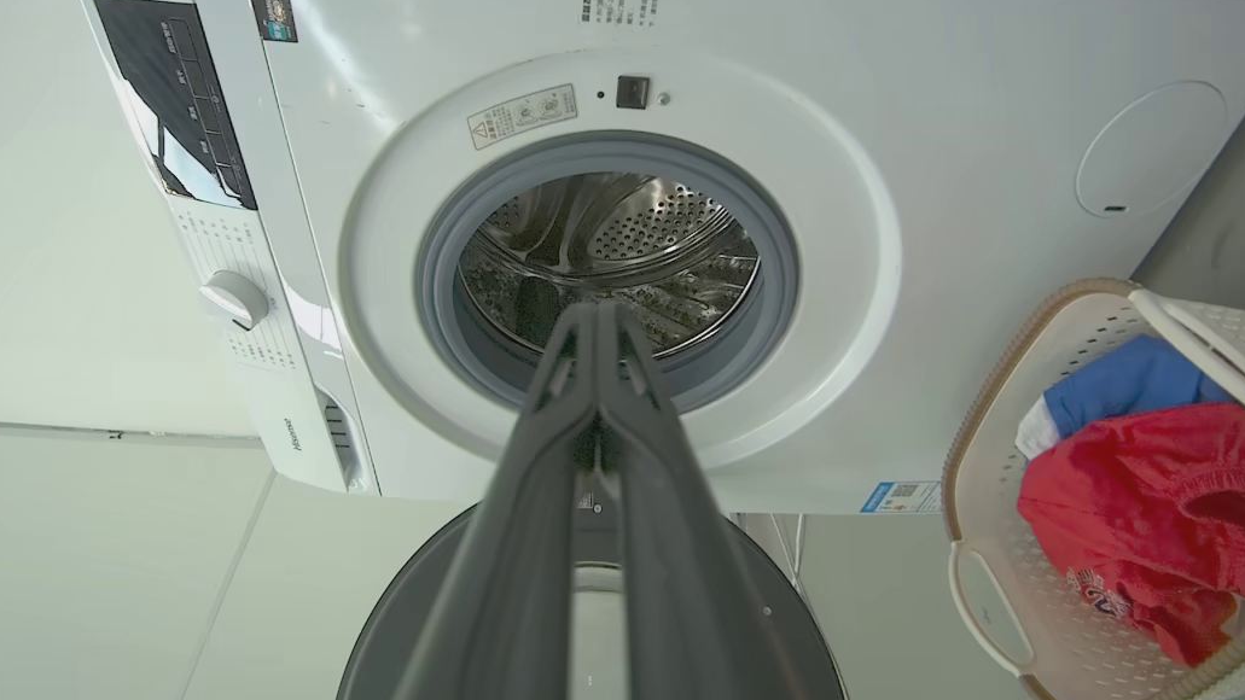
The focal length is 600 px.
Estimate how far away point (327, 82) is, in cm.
39.3
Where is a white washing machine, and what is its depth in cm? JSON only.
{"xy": [804, 117], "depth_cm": 42.6}
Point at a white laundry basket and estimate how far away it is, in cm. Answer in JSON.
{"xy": [1094, 670], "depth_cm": 43.9}
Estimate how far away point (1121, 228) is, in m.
0.470
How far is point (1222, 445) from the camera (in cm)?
36.1
